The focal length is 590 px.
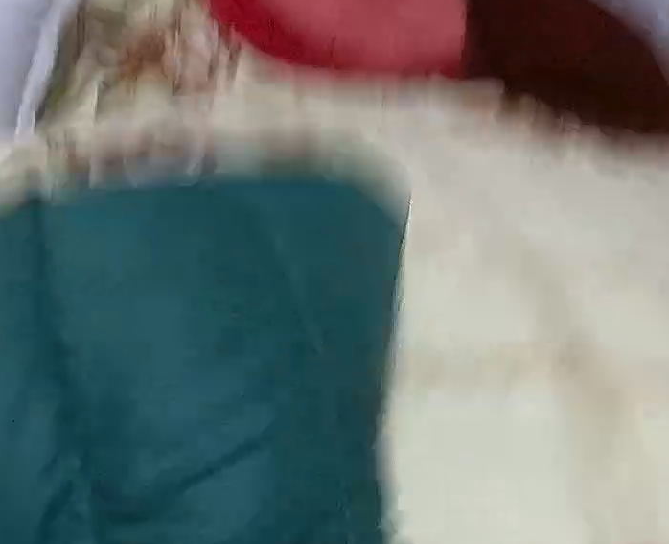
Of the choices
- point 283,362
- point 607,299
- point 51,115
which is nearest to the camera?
point 283,362

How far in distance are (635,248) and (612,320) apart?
10.5cm

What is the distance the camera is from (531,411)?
21.1cm

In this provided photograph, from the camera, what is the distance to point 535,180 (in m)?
0.423

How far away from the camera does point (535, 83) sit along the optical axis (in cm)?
78.3

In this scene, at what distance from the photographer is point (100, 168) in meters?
0.403

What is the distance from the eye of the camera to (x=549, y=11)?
0.836 metres

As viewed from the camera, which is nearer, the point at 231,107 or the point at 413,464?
the point at 413,464

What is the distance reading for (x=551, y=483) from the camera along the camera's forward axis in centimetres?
18.2

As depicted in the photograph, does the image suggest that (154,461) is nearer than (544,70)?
Yes

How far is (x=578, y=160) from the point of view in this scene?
1.609 feet

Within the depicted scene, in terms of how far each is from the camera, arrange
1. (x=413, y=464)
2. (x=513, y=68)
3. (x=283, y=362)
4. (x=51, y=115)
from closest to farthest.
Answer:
(x=283, y=362) < (x=413, y=464) < (x=51, y=115) < (x=513, y=68)

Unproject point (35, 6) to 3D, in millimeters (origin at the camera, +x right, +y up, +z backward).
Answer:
(-298, 325, -565)

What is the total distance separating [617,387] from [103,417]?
0.202m

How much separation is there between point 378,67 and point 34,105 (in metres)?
0.443

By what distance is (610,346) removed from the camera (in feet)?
0.833

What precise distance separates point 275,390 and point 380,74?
71.0 centimetres

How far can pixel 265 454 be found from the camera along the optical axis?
0.139 m

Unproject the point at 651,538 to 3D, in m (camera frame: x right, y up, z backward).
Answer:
(0.113, -0.076, -0.166)

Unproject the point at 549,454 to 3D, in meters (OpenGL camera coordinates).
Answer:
(0.078, -0.057, -0.193)

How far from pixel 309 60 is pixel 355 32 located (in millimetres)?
78

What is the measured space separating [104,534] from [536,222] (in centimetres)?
31.5

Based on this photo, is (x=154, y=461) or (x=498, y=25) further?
(x=498, y=25)
